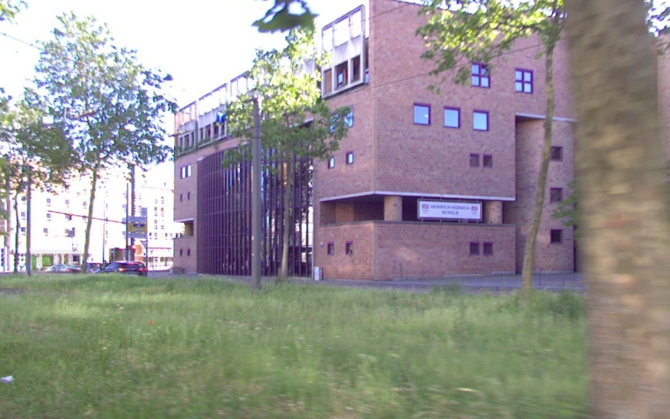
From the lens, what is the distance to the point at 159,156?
34.7m

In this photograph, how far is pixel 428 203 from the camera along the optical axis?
41.3m

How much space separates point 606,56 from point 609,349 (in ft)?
18.7

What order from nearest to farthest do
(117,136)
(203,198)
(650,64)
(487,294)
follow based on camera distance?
1. (650,64)
2. (487,294)
3. (117,136)
4. (203,198)

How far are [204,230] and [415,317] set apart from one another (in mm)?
45868

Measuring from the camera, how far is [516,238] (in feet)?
150

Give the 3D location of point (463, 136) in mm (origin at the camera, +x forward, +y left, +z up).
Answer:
(42592, -9728, 5359)

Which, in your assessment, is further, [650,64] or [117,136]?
[117,136]

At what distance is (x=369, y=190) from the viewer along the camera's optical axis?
132ft

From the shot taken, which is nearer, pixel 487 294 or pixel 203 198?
pixel 487 294

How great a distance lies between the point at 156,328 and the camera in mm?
8051

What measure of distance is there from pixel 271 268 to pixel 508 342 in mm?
40533

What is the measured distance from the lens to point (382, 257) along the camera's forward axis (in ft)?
130

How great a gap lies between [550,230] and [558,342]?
39.3 metres

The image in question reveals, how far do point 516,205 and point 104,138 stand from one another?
31.5 m

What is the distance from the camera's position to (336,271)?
42734mm

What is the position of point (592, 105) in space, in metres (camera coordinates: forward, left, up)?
(2.50, -1.15, 0.45)

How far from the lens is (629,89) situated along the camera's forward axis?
2385mm

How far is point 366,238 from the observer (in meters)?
40.1

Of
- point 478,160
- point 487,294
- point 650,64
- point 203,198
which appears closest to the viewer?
point 650,64

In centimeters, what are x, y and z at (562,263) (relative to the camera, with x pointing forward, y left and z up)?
(4476, -1853, -429)

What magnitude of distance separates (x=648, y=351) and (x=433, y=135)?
34.8m

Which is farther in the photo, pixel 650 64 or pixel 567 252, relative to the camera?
pixel 567 252
